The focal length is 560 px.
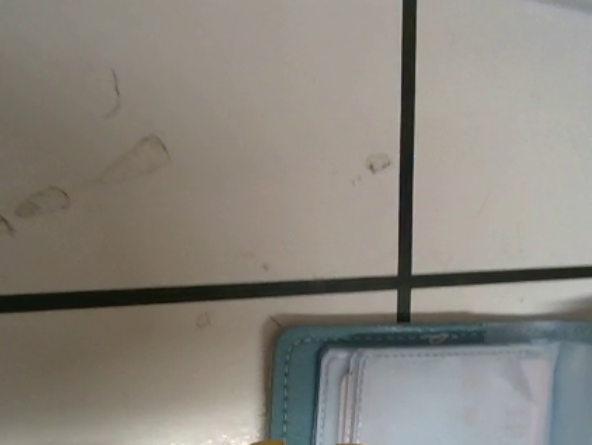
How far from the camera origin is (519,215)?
0.499ft

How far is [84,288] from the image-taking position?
119 mm

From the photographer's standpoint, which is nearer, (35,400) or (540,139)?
(35,400)

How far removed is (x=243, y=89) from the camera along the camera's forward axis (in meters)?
0.128

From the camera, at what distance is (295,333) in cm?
13.2

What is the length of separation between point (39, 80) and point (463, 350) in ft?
0.382

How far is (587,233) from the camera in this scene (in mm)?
159

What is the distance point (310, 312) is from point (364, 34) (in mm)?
68

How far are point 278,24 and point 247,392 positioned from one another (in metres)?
0.086

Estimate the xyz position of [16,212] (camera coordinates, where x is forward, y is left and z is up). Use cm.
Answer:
(11.5, 5.8, 0.2)

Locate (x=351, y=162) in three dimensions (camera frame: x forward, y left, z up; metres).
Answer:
(0.137, -0.014, 0.014)

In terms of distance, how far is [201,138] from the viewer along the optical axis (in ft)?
0.412

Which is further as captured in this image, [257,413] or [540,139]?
[540,139]

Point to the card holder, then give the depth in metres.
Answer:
(446, 404), 0.139 metres

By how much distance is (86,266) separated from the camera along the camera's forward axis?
11.9 cm

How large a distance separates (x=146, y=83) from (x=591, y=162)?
0.403 feet

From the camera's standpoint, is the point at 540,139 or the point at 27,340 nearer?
the point at 27,340

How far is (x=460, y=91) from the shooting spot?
5.70 inches
